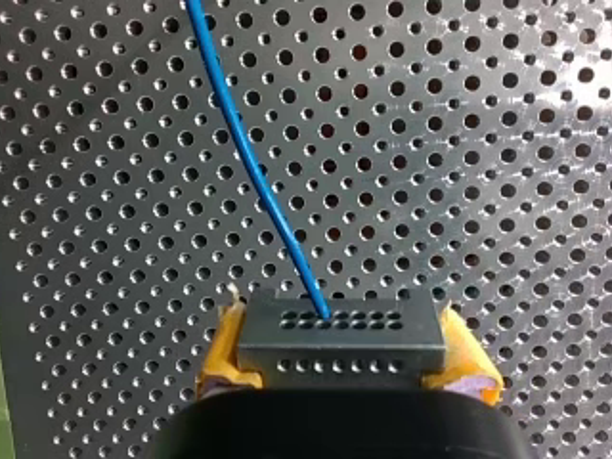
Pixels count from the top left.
Query: Find the distance between the perforated table at column 546, row 192 and the camera. Give it in inches. Round it.
Result: 13
Query: How far off is the point at column 121, row 20 from the perforated table at column 546, row 192? Give it in inches. Round it.
Result: 10
Query: nearer the camera? the point at column 356, row 322 or the point at column 121, row 20
Result: point at column 356, row 322
Query: What's the camera depth reading for the point at column 530, row 360? Give it in inches. Round it.
Result: 14
Query: Measure the point at column 356, row 322 to the point at column 14, row 180, straight line. Give it in inches. Round it.
Result: 12
Query: At what distance from the camera does the point at column 14, row 180 appear? Give it in inches. Round it.
Result: 14
Query: Compute the norm of the vector from the point at column 310, row 228 to the point at column 530, row 360. Give it in inches. Round it.
Result: 6
Query: Find the distance between the point at column 310, row 228 and the camera. Give it in inches. Round it.
Result: 13
